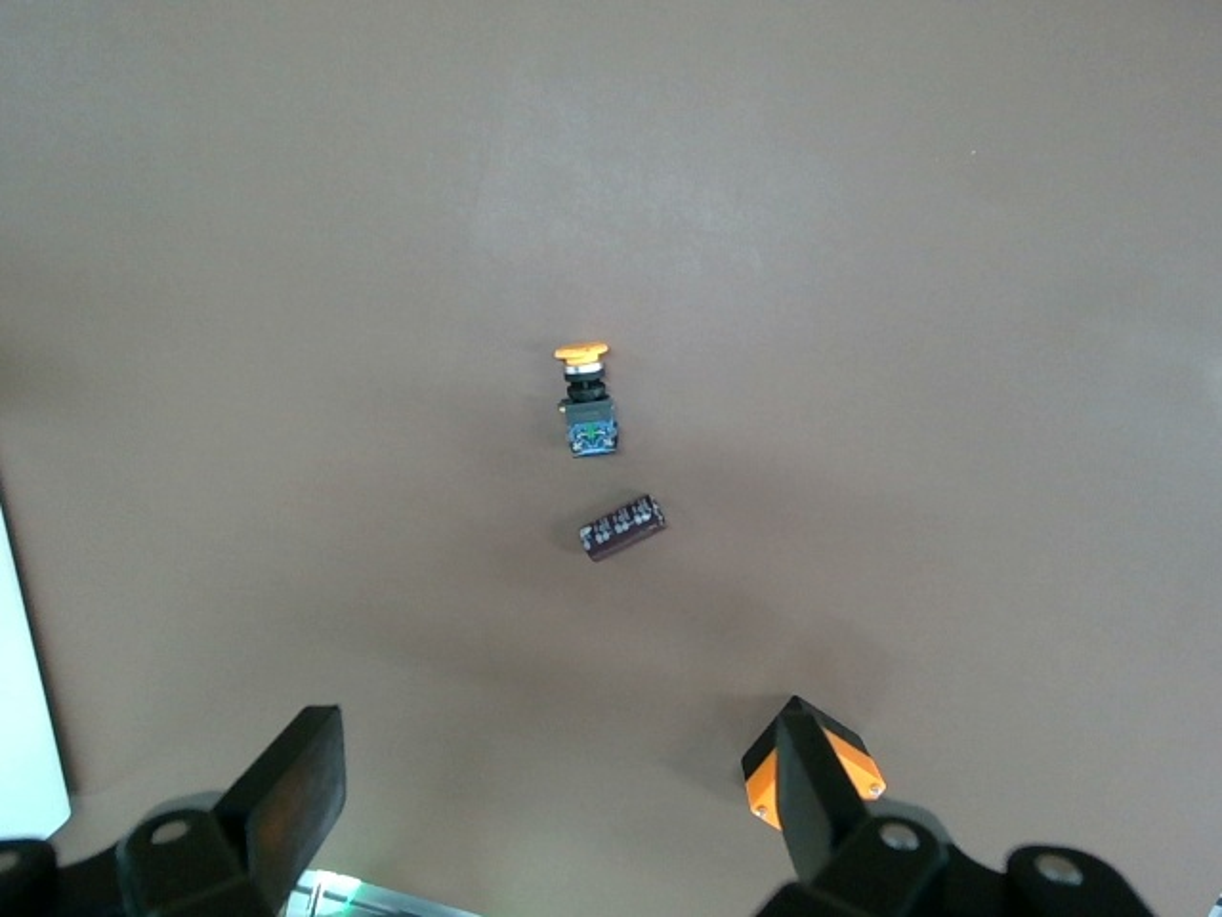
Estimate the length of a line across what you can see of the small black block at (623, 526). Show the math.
True span ~ 6.6 cm
Edges: (582, 547), (661, 508)
Span in pixels = sqrt((661 - 582)**2 + (547 - 508)**2) = 88 px
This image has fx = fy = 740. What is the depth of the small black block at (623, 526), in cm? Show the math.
Depth = focal length * true span / span in pixels = 740 * 6.6 / 88 = 55.5 cm
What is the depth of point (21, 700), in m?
0.604
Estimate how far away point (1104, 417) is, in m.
0.548
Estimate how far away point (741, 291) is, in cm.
54.0
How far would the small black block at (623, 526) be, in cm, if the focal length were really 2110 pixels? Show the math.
Depth = focal length * true span / span in pixels = 2110 * 6.6 / 88 = 158.2 cm
